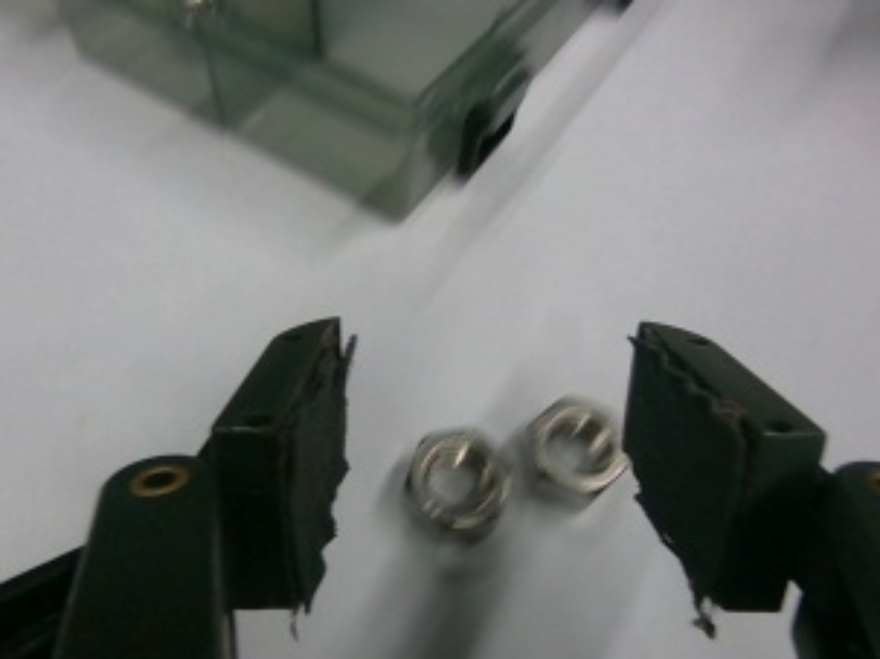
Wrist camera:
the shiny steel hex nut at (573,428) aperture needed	2.0 centimetres.
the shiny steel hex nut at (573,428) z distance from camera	14.4 centimetres.
